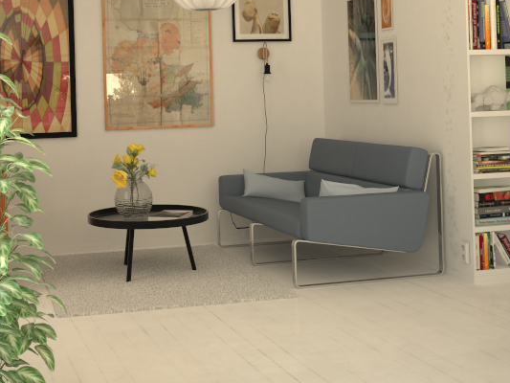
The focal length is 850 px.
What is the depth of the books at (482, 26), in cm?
499.7
